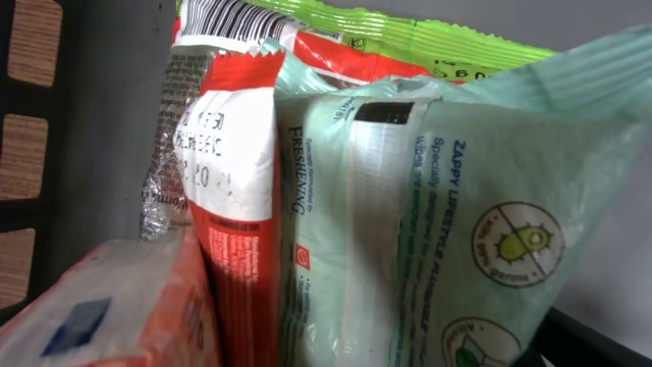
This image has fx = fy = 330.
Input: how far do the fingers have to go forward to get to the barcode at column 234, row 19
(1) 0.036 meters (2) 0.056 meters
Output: 1
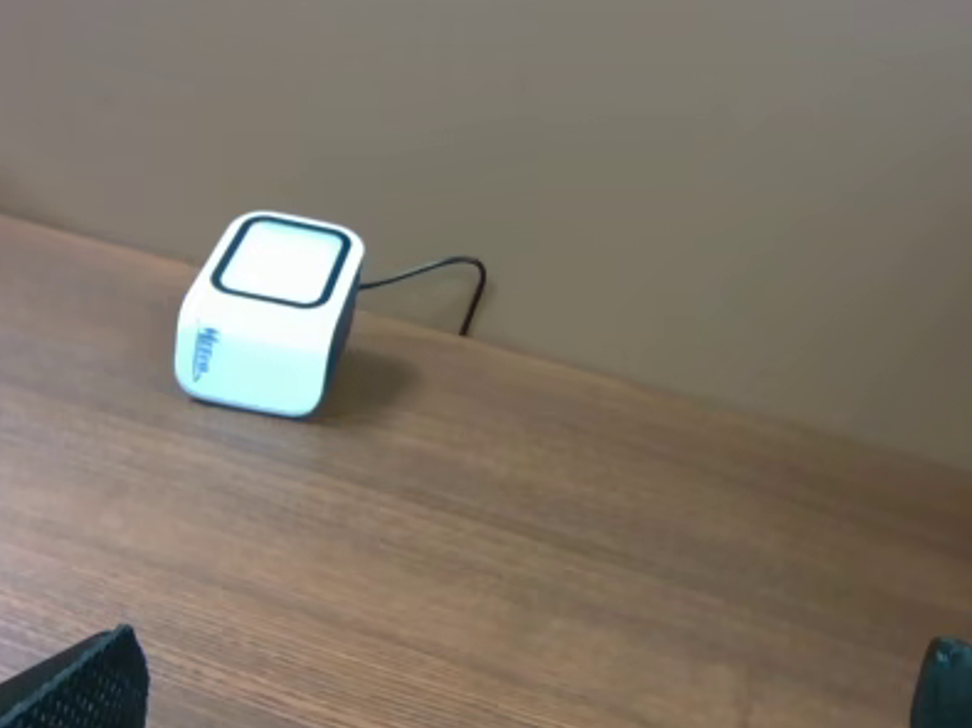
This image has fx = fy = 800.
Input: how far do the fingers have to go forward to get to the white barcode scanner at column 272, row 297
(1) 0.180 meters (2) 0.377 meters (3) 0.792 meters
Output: 2
